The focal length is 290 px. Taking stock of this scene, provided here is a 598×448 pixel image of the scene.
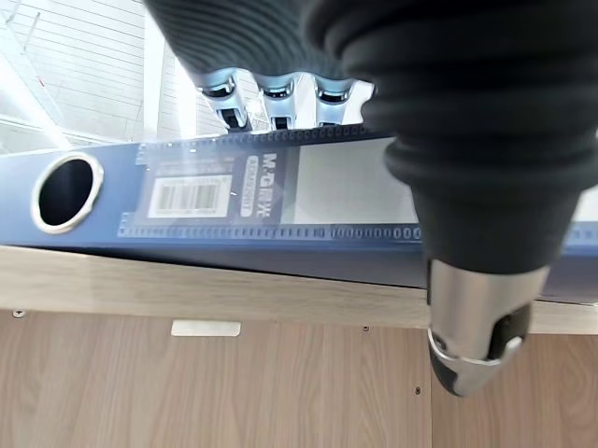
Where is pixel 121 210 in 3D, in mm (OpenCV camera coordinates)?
(-67, -10, 107)

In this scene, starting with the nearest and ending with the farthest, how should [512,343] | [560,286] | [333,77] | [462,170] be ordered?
[462,170] → [512,343] → [333,77] → [560,286]

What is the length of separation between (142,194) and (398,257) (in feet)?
0.306

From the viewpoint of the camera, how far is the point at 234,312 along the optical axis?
10.5 centimetres

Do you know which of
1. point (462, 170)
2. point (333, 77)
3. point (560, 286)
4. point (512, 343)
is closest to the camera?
point (462, 170)

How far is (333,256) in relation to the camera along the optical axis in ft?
0.309

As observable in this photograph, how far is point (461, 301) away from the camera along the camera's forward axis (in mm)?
73

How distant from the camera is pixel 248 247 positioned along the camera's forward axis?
94mm

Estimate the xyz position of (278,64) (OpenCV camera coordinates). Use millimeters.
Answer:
(-8, -54, 90)

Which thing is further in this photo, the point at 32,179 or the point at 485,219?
the point at 32,179

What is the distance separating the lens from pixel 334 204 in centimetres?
9.4

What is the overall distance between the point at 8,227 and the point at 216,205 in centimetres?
7.7

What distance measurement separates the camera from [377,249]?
8.7 cm

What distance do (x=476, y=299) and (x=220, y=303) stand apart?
79 millimetres

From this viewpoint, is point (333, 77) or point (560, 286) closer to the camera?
point (333, 77)

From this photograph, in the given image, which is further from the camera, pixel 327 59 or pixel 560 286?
pixel 560 286

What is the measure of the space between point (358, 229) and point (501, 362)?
55 mm

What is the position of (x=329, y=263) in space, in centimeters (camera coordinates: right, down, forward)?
(0.8, 0.9, 10.1)

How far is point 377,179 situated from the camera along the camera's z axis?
0.303ft

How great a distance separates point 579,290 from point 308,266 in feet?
0.404

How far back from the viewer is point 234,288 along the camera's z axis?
0.105 metres

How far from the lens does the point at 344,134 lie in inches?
3.91
